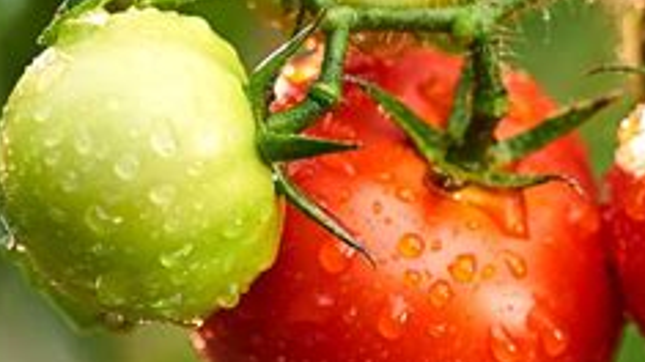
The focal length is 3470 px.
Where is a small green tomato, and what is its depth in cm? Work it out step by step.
Location: (138, 171)
Edges: (100, 12), (174, 322)
Size in the image = sqrt((174 - 100)**2 + (322 - 12)**2) = 319 px
Real size ~ 4.5 cm
Distance from the camera = focal length * real size / size in the image = 3470 * 4.5 / 319 = 48.9 cm
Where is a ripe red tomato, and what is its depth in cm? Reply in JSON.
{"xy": [424, 300], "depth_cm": 54.0}
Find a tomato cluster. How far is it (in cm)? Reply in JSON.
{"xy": [539, 267], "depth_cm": 54.9}
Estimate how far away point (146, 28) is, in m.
0.495
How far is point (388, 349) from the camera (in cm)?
53.8
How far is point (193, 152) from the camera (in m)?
0.491
